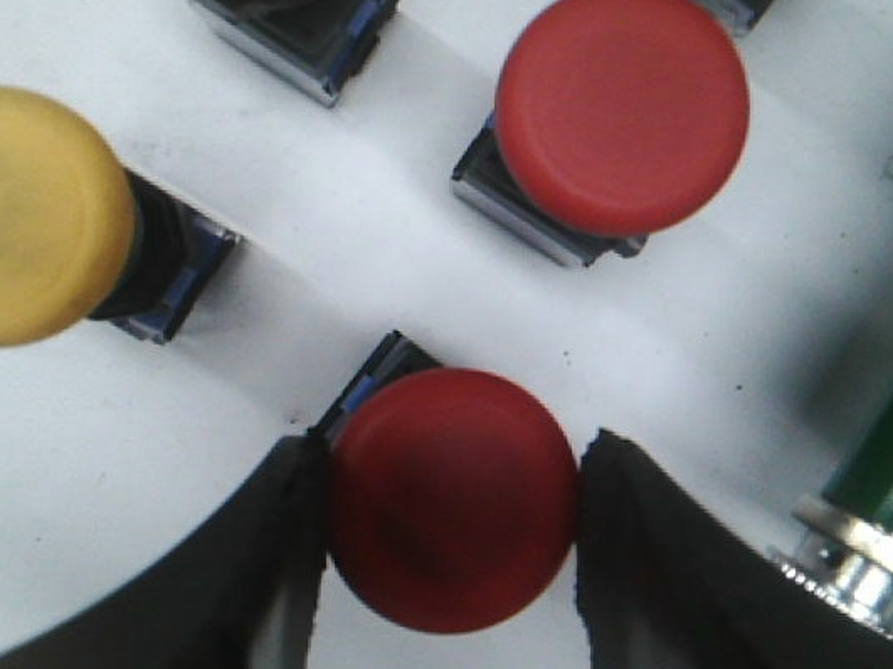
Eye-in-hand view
Q1. Teleop here, how wide is the red button located at x=624, y=94 so I can set the jaws?
A1. About 0.038 m.

Q2. Depth to the yellow button located at x=26, y=221, please.
A2. About 0.118 m.

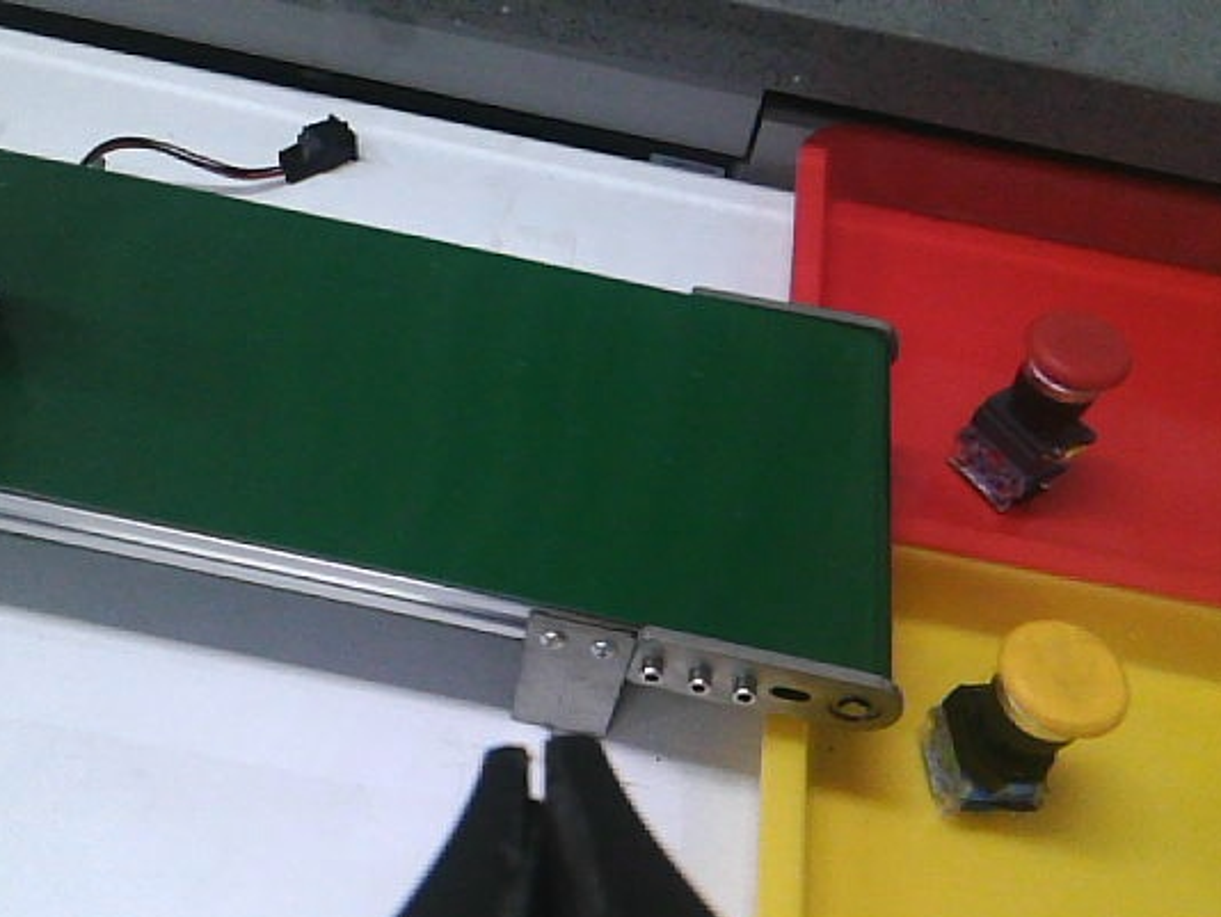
Q3. Teleop here, how wide is the yellow button located at x=1066, y=691 so I can set the jaws?
A3. About 0.037 m.

Q4. Depth to the yellow button located at x=1066, y=691, please.
A4. About 0.328 m.

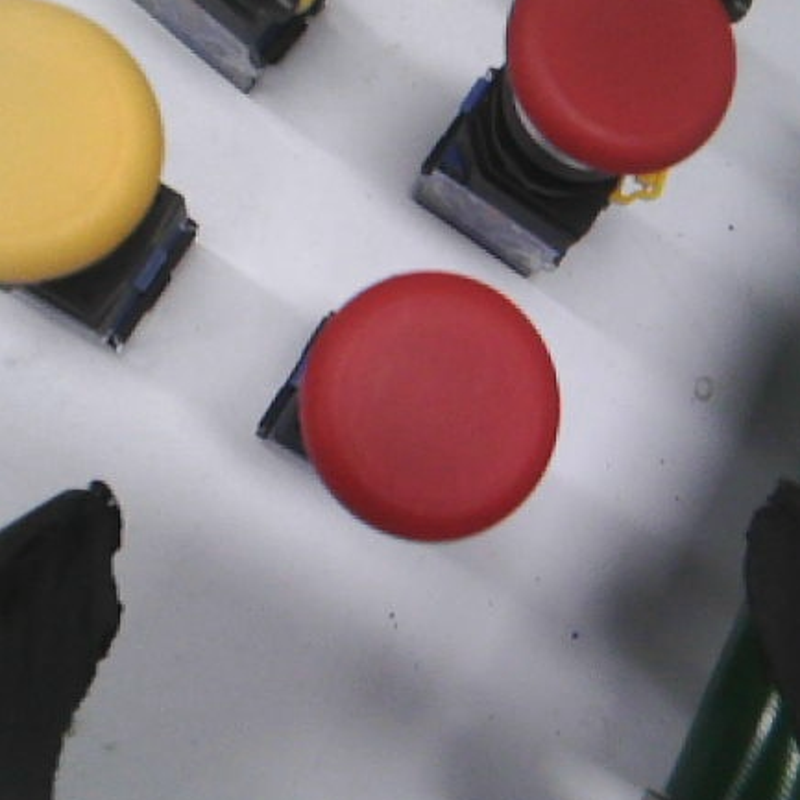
Q5. Depth to the red button located at x=431, y=400, please.
A5. About 0.128 m.

